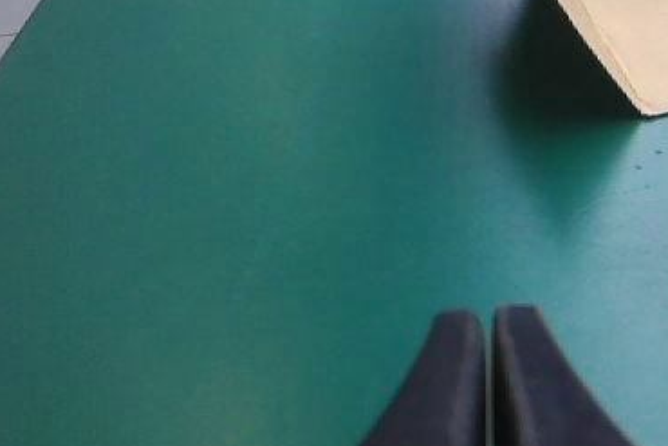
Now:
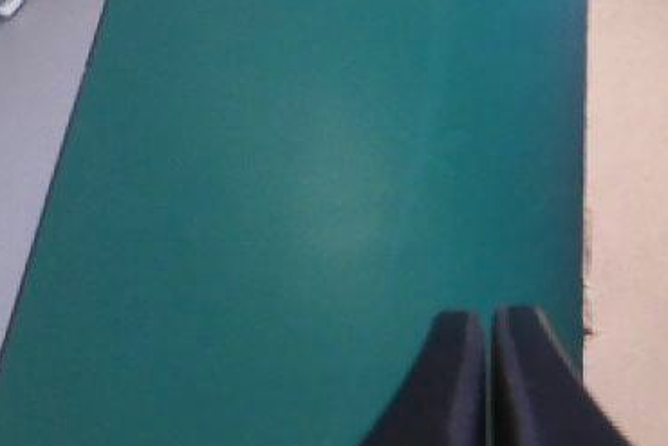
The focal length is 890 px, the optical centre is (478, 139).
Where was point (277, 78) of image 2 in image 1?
[142, 163]
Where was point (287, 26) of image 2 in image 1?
[162, 120]
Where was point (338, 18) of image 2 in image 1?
[215, 114]
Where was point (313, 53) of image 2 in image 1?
[184, 142]
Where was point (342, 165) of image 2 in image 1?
[195, 238]
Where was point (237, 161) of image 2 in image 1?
[83, 236]
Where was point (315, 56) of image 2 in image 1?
[185, 145]
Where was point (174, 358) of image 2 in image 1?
out of view
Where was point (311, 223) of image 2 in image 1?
[151, 291]
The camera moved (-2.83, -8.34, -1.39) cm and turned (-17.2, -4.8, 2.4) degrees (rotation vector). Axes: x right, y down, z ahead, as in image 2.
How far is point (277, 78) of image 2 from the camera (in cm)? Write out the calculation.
In image 1: (142, 163)
Lens distortion: small
Corrected for the turn = (142, 163) rotated by (17.2, 4.8, -2.4) degrees = (211, -94)
Disparity in y = -94 - 78 = -172 px
Pixels from centre = -94 - 139 = -233 px
Depth = (focal length × move down - pixels from centre × move ahead) / disparity = (890 × (-8.34) - (-233) × (-1.39)) / (-172) = (-7422.6 - 323.87) / (-172) = -7746.47 / (-172) = 45.0 cm
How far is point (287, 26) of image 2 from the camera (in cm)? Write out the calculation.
In image 1: (162, 120)
Lens distortion: small
Corrected for the turn = (162, 120) rotated by (17.2, 4.8, -2.4) degrees = (224, -141)
Disparity in y = -141 - 26 = -167 px
Pixels from centre = -141 - 139 = -280 px
Depth = (focal length × move down - pixels from centre × move ahead) / disparity = (890 × (-8.34) - (-280) × (-1.39)) / (-167) = (-7422.6 - 389.2) / (-167) = -7811.8 / (-167) = 46.8 cm
